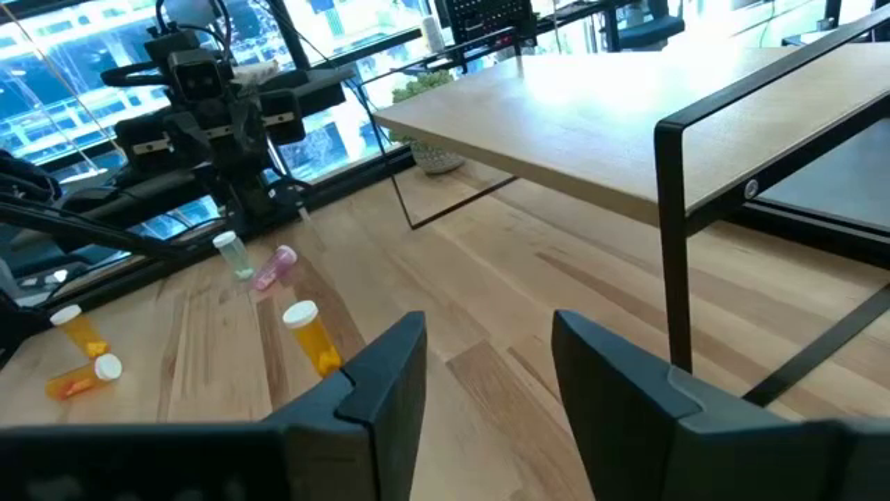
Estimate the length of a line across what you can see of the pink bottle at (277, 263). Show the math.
Actual size ≈ 6.5 cm
Edges: (254, 288), (292, 249)
Apparent size = √((292 − 254)² + (288 − 249)²) = 54 px
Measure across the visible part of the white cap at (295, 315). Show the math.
Actual size ≈ 2.7 cm
Edges: (283, 322), (316, 306)
Apparent size = √((316 − 283)² + (322 − 306)²) = 37 px
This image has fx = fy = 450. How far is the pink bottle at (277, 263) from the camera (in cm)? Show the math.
Depth = focal length × actual size ÷ apparent size = 450 × 6.5 ÷ 54 = 54.2 cm
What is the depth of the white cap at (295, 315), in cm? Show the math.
Depth = focal length × actual size ÷ apparent size = 450 × 2.7 ÷ 37 = 32.8 cm
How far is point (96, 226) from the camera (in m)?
0.614
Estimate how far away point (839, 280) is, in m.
0.303
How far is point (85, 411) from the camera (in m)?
0.422
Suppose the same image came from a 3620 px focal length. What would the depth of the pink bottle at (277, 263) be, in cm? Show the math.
Depth = focal length × actual size ÷ apparent size = 3620 × 6.5 ÷ 54 = 435.7 cm
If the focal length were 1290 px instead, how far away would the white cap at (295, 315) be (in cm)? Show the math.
Depth = focal length × actual size ÷ apparent size = 1290 × 2.7 ÷ 37 = 94.1 cm
